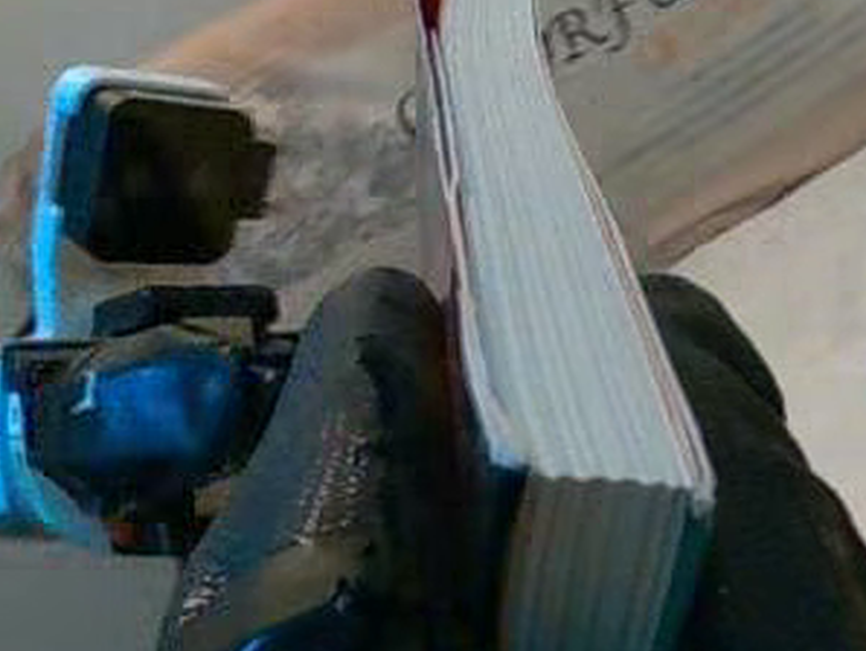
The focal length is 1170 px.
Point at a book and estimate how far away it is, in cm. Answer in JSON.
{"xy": [579, 417], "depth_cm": 6.3}
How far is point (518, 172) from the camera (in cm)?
8.4
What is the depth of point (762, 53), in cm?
126.0
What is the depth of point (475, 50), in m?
0.104
